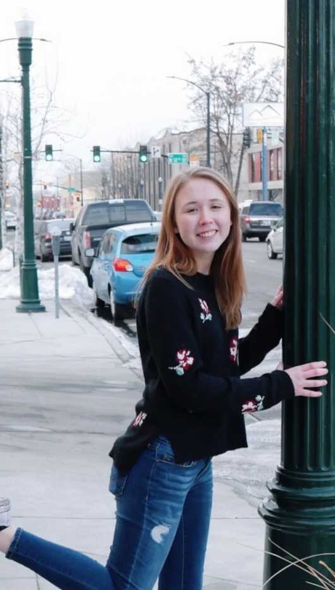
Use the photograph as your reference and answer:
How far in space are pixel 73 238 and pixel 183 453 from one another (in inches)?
1026

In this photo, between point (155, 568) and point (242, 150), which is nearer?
point (155, 568)

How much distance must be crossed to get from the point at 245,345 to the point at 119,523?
0.66 meters

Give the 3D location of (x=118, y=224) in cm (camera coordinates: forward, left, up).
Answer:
(2618, 123, 175)

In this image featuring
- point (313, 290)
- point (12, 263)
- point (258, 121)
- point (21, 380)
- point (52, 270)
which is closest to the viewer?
point (313, 290)

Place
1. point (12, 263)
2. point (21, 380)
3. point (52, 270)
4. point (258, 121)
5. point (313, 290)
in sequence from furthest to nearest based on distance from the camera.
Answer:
1. point (258, 121)
2. point (12, 263)
3. point (52, 270)
4. point (21, 380)
5. point (313, 290)

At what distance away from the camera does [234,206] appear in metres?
3.04

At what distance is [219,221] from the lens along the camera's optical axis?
2.96 m

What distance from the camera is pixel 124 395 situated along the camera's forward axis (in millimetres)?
9977

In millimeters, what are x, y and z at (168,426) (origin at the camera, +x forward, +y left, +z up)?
(2861, -2, -364)

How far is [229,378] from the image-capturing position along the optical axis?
2.83m

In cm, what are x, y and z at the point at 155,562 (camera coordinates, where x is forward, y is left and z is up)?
(293, 3, -76)

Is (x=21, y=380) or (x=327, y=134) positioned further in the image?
(x=21, y=380)

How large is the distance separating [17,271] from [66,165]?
1089 inches

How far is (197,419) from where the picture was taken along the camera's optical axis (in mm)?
2875

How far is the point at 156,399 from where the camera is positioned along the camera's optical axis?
2.87 meters

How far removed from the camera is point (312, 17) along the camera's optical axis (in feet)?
9.33

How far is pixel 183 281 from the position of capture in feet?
9.36

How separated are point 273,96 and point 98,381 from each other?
52.6 meters

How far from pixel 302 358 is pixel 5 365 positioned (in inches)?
356

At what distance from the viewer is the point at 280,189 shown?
78.9 m

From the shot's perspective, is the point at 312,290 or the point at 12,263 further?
the point at 12,263

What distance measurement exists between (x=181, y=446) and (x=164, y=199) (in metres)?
0.74
